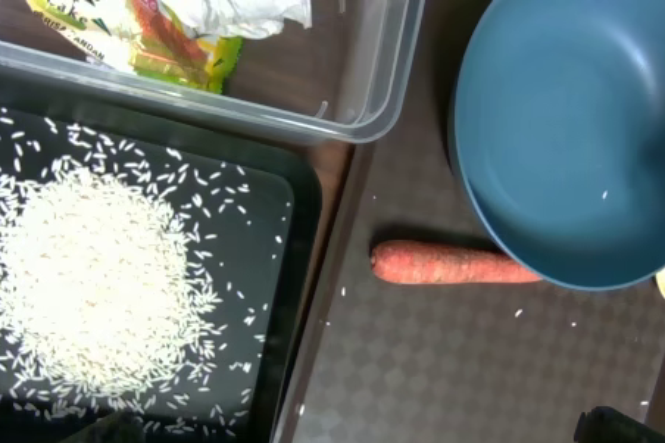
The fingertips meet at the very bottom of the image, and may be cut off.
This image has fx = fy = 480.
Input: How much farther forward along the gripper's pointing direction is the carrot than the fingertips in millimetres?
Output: Roughly 188 millimeters.
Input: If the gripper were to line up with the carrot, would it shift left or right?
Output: right
